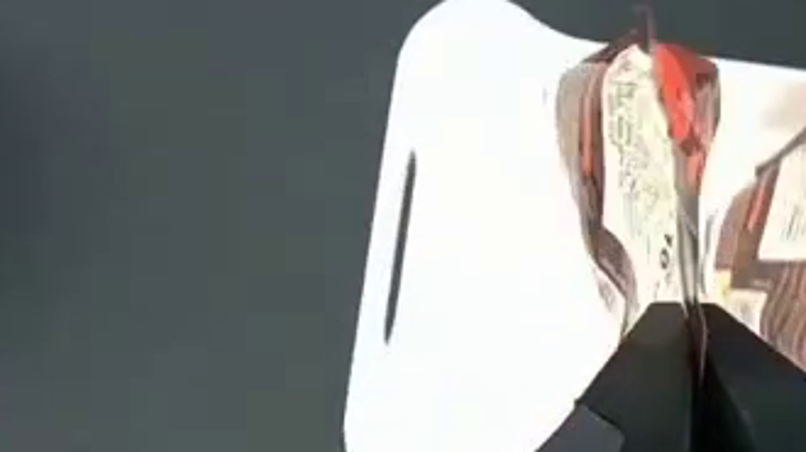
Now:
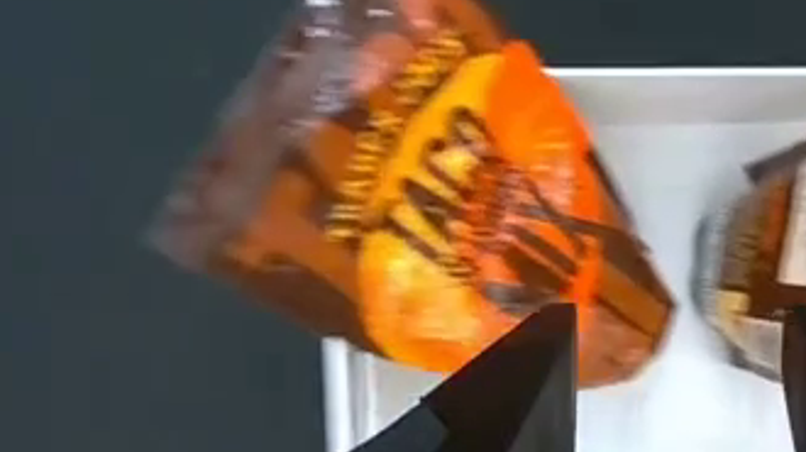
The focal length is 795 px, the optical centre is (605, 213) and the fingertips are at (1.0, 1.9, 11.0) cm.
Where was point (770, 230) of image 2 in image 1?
[754, 215]
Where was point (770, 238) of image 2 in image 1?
[754, 222]
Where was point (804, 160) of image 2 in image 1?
[786, 154]
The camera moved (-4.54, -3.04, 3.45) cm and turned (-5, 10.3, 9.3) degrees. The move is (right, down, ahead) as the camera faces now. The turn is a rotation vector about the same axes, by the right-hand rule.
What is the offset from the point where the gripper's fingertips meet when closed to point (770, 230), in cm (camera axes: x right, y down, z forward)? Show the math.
Same point in image 1: (754, 215)
Lens distortion: small
Without the rotation = (754, 215) rotated by (5, -10.3, -9.3) degrees = (603, 134)
Shift in x = 603 - 770 = -167 px
Pixels from centre = 603 - 605 = -2 px
Depth = (focal length * move right - pixels from centre * move ahead) / shift = (795 * (-4.54) - (-2) * 3.45) / (-167) = (-3609.3 - (-6.9)) / (-167) = -3602.4 / (-167) = 21.6 cm
Right of the camera = (x - centre x) * depth / focal length = (770 - 605) * 21.6 / 795 = 4.5 cm
Down from the camera = (y - centre y) * depth / focal length = (230 - 213) * 21.6 / 795 = 0.5 cm
From the fingertips = (right, down, depth) - fingertips = (4.5, 0.5, 21.6) - (1.0, 1.9, 11.0) = (3.5, -1.4, 10.6) cm
Between the fingers? no
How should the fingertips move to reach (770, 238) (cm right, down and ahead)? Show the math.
Same point in image 1: (754, 222)
Lens distortion: small
Without the rotation = (754, 222) rotated by (5, -10.3, -9.3) degrees = (604, 141)
Shift in x = 604 - 770 = -166 px
Pixels from centre = 604 - 605 = -1 px
Depth = (focal length * move right - pixels from centre * move ahead) / shift = (795 * (-4.54) - (-1) * 3.45) / (-166) = (-3609.3 - (-3.45)) / (-166) = -3605.85 / (-166) = 21.7 cm
Right of the camera = (x - centre x) * depth / focal length = (770 - 605) * 21.7 / 795 = 4.5 cm
Down from the camera = (y - centre y) * depth / focal length = (238 - 213) * 21.7 / 795 = 0.7 cm
From the fingertips = (right, down, depth) - fingertips = (4.5, 0.7, 21.7) - (1.0, 1.9, 11.0) = (3.5, -1.2, 10.7) cm
Between the fingers? no
